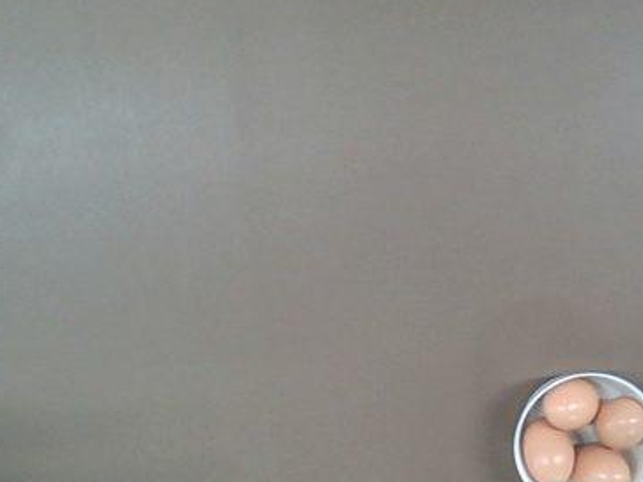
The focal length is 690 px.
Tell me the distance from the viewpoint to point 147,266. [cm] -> 59.6 cm
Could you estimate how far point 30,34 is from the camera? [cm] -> 59.7 cm
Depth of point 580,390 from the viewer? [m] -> 0.515 m
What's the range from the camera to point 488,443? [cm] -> 56.6 cm
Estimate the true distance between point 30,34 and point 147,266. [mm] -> 204 mm
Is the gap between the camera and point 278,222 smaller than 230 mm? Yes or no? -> no
